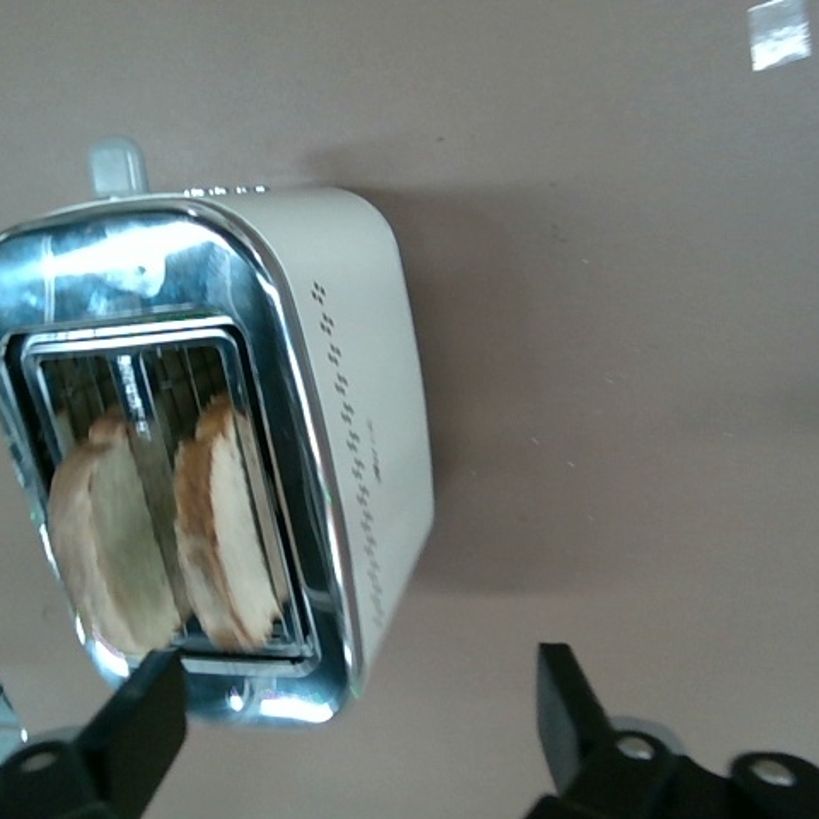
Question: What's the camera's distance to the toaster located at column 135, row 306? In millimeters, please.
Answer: 254 mm

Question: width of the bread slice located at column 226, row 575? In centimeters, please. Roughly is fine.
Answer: 3 cm

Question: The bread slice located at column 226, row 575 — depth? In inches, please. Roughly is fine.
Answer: 10 in

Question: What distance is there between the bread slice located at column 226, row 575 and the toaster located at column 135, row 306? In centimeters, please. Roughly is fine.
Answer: 11 cm

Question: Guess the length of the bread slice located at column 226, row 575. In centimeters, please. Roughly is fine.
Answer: 9 cm

